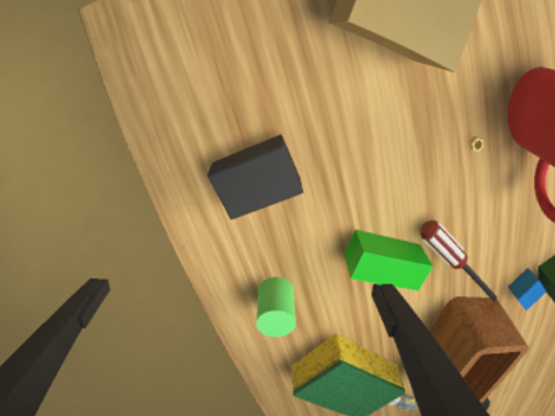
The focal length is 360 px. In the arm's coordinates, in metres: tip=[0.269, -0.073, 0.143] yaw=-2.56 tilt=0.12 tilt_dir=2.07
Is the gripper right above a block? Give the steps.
Block: pixel (255, 177)
Where the gripper would land: (250, 177)
Error right in the picture: about 0.003 m
Error up in the picture: about -0.001 m
Picture right, in the arm's axes = (cos(yaw), sin(yaw)) = (cos(-2.56), sin(-2.56)) = (-0.836, -0.549)
Picture up, in the arm's axes = (-sin(yaw), cos(yaw)) = (0.549, -0.836)
Move = error right * picture right + error up * picture up = 0.003 * (-0.836, -0.549) + (-0.001) * (0.549, -0.836) = (-0.003, -0.001) m
Target = tip + move = (0.269, -0.073) + (-0.003, -0.001) = (0.266, -0.074) m
Distance to move = sqrt((-0.003)^2 + (-0.001)^2) = 0.003 m
Lined up (within 0.02 m)? 0.003 < 0.02, so yes
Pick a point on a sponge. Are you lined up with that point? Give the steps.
Sponge: pixel (347, 379)
Where the gripper would land: (250, 177)
Error right in the picture: about 0.082 m
Error up in the picture: about -0.188 m
Picture right, in the arm's axes = (cos(yaw), sin(yaw)) = (cos(-2.56), sin(-2.56)) = (-0.836, -0.549)
Picture up, in the arm's axes = (-sin(yaw), cos(yaw)) = (0.549, -0.836)
Move = error right * picture right + error up * picture up = 0.082 * (-0.836, -0.549) + (-0.188) * (0.549, -0.836) = (-0.172, 0.112) m
Target = tip + move = (0.269, -0.073) + (-0.172, 0.112) = (0.097, 0.039) m
Distance to move = sqrt((-0.172)^2 + 0.112^2) = 0.205 m
Lined up (within 0.02 m)? 0.205 >= 0.02, so no
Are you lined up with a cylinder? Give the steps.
Cylinder: pixel (276, 308)
Where the gripper would land: (250, 177)
Error right in the picture: about 0.017 m
Error up in the picture: about -0.098 m
Picture right, in the arm's axes = (cos(yaw), sin(yaw)) = (cos(-2.56), sin(-2.56)) = (-0.836, -0.549)
Picture up, in the arm's axes = (-sin(yaw), cos(yaw)) = (0.549, -0.836)
Move = error right * picture right + error up * picture up = 0.017 * (-0.836, -0.549) + (-0.098) * (0.549, -0.836) = (-0.068, 0.073) m
Target = tip + move = (0.269, -0.073) + (-0.068, 0.073) = (0.201, 0.000) m
Distance to move = sqrt((-0.068)^2 + 0.073^2) = 0.100 m
Lined up (within 0.02 m)? 0.100 >= 0.02, so no
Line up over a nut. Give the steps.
Nut: pixel (479, 146)
Where the gripper would land: (250, 177)
Error right in the picture: about 0.165 m
Error up in the picture: about 0.015 m
Picture right, in the arm's axes = (cos(yaw), sin(yaw)) = (cos(-2.56), sin(-2.56)) = (-0.836, -0.549)
Picture up, in the arm's axes = (-sin(yaw), cos(yaw)) = (0.549, -0.836)
Move = error right * picture right + error up * picture up = 0.165 * (-0.836, -0.549) + 0.015 * (0.549, -0.836) = (-0.130, -0.103) m
Target = tip + move = (0.269, -0.073) + (-0.130, -0.103) = (0.139, -0.176) m
Distance to move = sqrt((-0.130)^2 + (-0.103)^2) = 0.166 m
Lined up already (within 0.02 m)? 0.166 >= 0.02, so no
